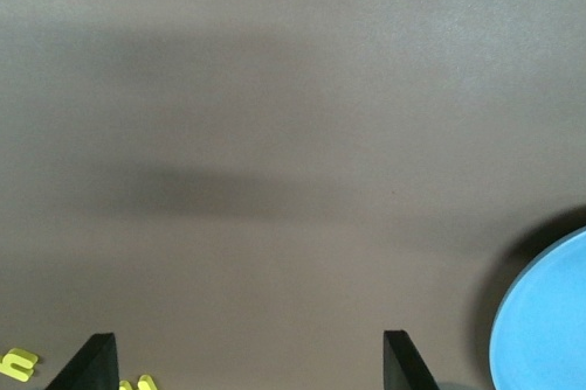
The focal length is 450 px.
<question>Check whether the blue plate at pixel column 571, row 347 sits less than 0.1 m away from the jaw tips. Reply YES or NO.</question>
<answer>NO.</answer>
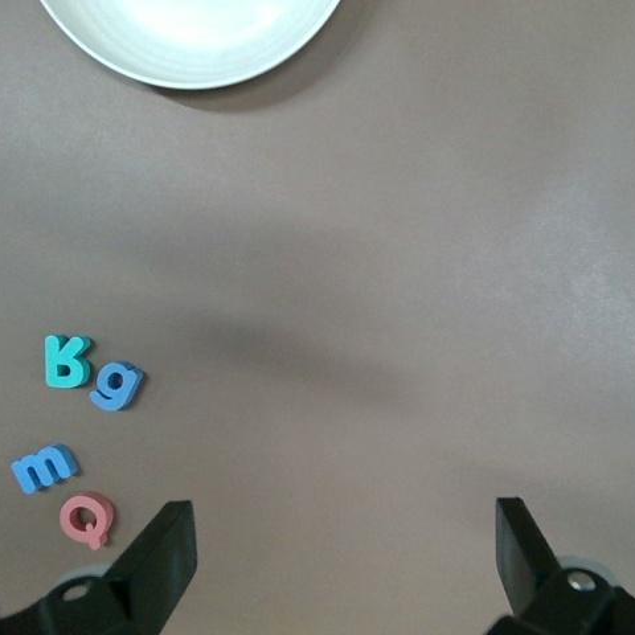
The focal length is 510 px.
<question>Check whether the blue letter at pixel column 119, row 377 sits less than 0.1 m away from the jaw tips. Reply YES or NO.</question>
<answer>NO.</answer>
